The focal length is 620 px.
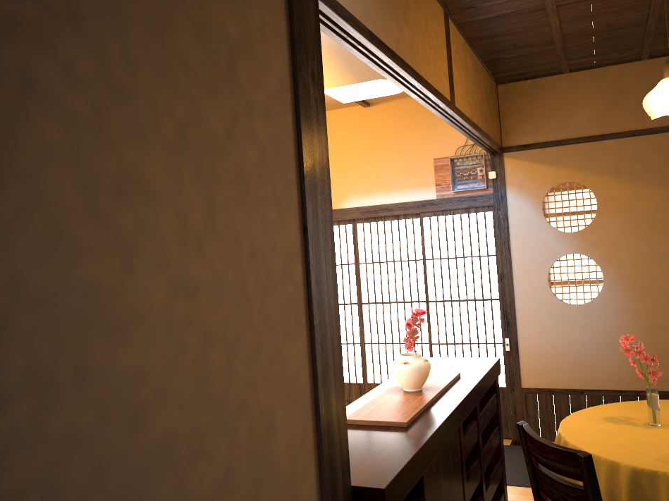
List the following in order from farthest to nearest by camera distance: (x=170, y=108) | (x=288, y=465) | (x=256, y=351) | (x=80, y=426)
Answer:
(x=288, y=465) > (x=256, y=351) > (x=170, y=108) > (x=80, y=426)

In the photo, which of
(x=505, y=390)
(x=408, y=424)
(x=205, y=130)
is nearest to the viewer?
(x=205, y=130)

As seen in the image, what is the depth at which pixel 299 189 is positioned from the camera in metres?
1.71

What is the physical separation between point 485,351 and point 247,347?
20.2ft

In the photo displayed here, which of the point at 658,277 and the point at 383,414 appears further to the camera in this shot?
the point at 658,277

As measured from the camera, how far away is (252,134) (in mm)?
1496

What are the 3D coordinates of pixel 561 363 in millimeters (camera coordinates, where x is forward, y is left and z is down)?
(5213, -1873, 930)

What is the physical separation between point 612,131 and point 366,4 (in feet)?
11.2

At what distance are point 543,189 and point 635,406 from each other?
2.17 meters

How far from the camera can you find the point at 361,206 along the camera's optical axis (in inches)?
232

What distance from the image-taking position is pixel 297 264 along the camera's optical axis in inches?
65.8

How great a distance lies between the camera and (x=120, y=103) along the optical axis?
109 centimetres

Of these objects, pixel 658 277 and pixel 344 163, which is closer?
pixel 658 277

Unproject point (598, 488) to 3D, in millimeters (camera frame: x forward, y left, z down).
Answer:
(2059, -854, 771)

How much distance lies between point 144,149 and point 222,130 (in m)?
0.28

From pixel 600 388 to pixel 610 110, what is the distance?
2.24m

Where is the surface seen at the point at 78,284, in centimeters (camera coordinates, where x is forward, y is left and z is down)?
(97, 40, 5)

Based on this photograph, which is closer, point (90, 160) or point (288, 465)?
point (90, 160)

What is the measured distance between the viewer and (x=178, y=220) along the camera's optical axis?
121cm

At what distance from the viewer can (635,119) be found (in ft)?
16.3

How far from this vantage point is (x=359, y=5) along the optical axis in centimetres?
225

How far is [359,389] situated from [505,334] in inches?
58.6

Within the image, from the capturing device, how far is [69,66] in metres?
0.98
